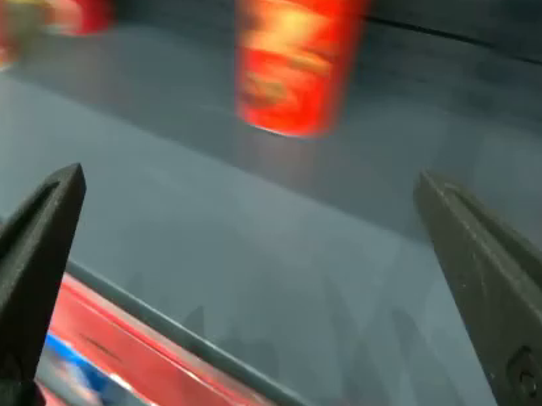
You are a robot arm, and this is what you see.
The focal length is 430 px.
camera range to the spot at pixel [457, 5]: 393 mm
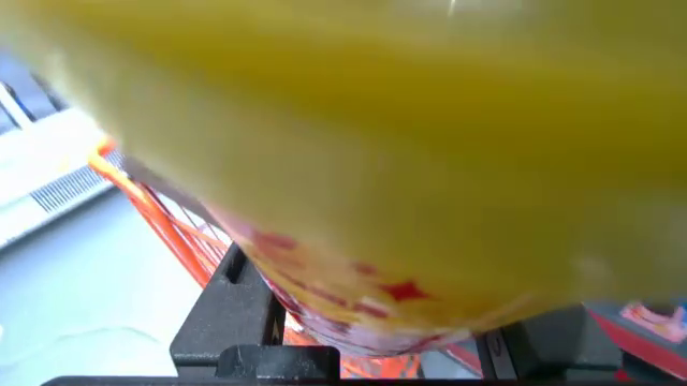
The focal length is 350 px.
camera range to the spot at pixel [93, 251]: 1442 mm
